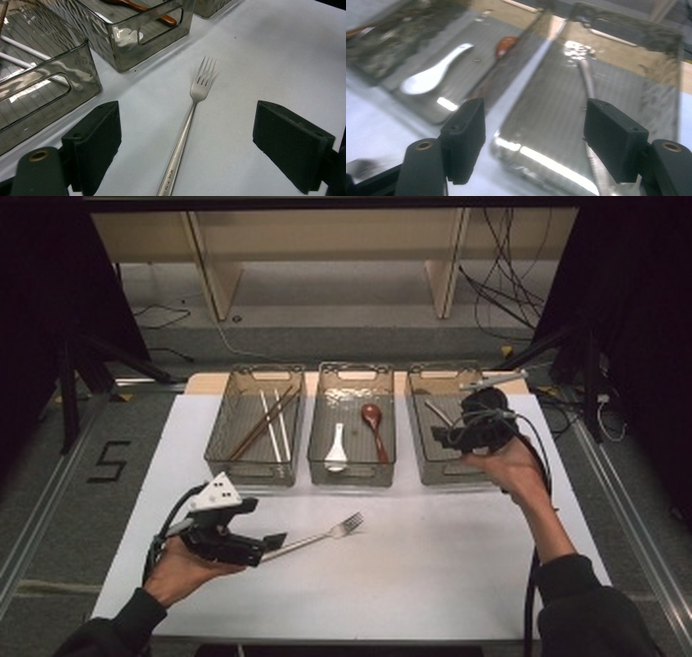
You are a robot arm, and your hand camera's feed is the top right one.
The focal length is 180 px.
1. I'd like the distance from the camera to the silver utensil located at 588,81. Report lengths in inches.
About 11.3 inches.
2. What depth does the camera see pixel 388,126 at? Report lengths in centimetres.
About 25.0 centimetres.
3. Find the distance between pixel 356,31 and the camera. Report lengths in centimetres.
About 33.0 centimetres.
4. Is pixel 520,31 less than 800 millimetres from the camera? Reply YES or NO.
YES.
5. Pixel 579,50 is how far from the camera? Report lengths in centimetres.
About 32.1 centimetres.
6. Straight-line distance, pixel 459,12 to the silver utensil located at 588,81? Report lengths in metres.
About 0.291 metres.
